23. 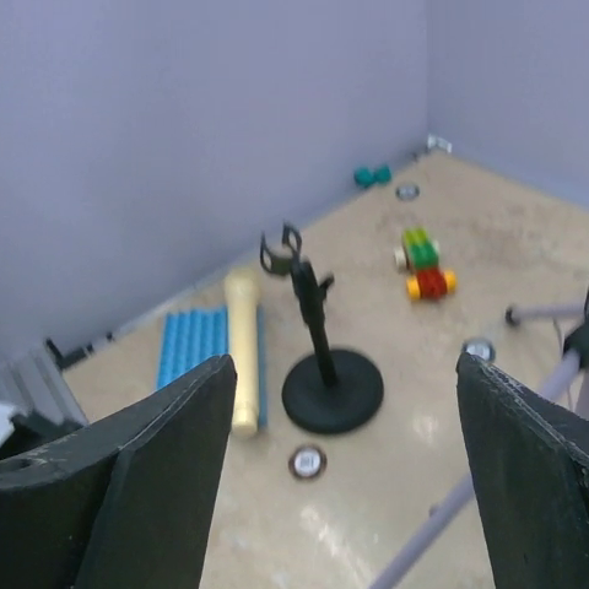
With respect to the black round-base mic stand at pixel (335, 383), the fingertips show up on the right side of the frame.
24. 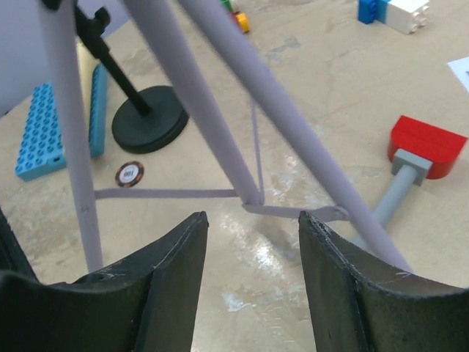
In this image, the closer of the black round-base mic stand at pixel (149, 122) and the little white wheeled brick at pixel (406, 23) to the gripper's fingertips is the black round-base mic stand.
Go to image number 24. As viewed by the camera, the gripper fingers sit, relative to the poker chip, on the right.
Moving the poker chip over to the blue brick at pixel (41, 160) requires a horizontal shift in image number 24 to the left.
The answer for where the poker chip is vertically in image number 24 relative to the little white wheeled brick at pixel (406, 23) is down.
